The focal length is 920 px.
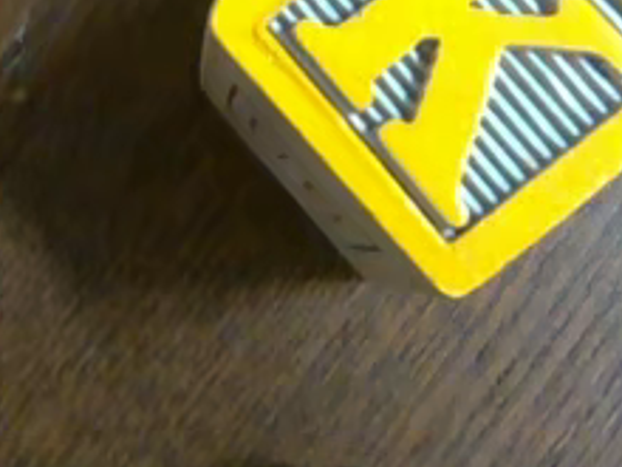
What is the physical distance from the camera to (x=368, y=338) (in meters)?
0.106

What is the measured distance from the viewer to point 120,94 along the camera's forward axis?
102 mm

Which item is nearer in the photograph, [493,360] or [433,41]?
[433,41]

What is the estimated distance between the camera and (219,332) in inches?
4.09

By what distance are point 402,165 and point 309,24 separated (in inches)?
0.52

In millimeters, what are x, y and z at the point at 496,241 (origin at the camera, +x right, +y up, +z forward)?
(14, -1, 75)

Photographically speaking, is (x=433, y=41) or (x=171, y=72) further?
(x=171, y=72)

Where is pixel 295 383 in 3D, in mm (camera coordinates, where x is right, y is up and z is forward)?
(-2, -17, 105)

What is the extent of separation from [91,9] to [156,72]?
0.41 inches

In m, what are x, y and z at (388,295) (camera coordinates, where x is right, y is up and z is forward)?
(0.008, -0.007, 0.106)

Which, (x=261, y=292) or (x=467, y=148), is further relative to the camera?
(x=261, y=292)

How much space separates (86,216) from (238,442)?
3.1cm

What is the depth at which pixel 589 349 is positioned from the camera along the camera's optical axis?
110 mm

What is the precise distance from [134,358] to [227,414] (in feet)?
0.040

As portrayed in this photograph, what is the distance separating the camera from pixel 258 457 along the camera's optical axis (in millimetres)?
104

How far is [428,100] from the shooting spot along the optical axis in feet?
0.245

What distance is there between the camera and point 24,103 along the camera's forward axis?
0.101m

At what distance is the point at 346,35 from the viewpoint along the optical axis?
0.074 m

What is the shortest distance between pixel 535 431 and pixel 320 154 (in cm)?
5.0

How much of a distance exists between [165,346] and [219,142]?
0.024 meters

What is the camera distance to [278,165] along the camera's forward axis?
0.096 metres
